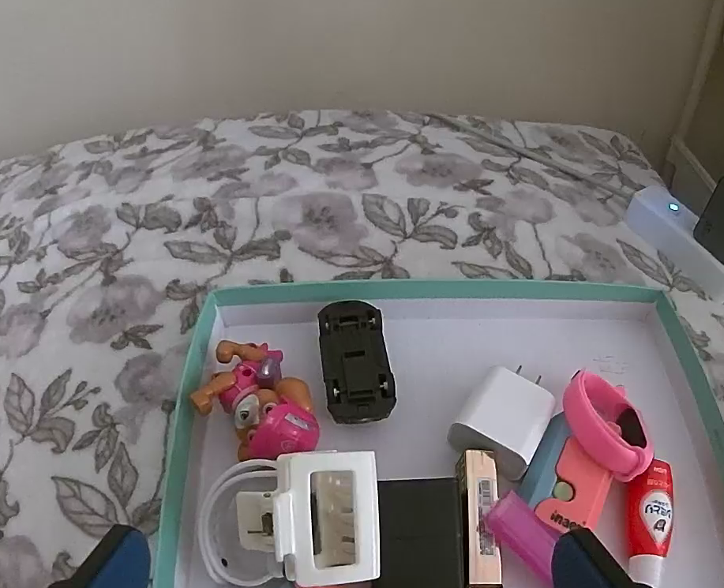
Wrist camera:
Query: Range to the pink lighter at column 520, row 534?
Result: The camera is 7.1in from the pink lighter at column 520, row 534.
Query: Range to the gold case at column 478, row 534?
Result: The camera is 7.3in from the gold case at column 478, row 534.
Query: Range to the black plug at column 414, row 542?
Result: The camera is 7.0in from the black plug at column 414, row 542.
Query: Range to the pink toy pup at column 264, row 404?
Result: The camera is 8.6in from the pink toy pup at column 264, row 404.
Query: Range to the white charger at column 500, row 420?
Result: The camera is 8.7in from the white charger at column 500, row 420.
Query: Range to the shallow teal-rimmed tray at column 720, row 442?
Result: The camera is 8.4in from the shallow teal-rimmed tray at column 720, row 442.
